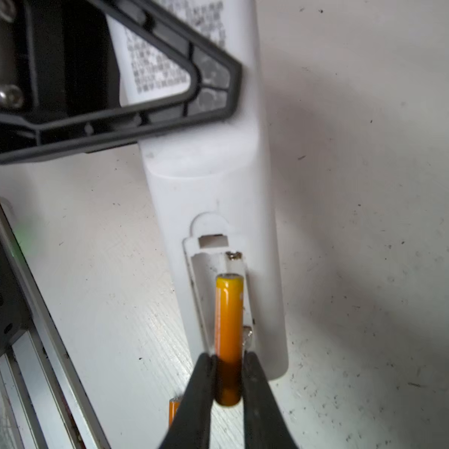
### Need depth of the orange battery located at column 230, row 283 from the camera. [inches] Reply in plain English.
About 3.3 inches.

### How long is the orange battery located at column 230, row 283 please? [inches] Reply in plain English.
Roughly 1.7 inches at its longest.

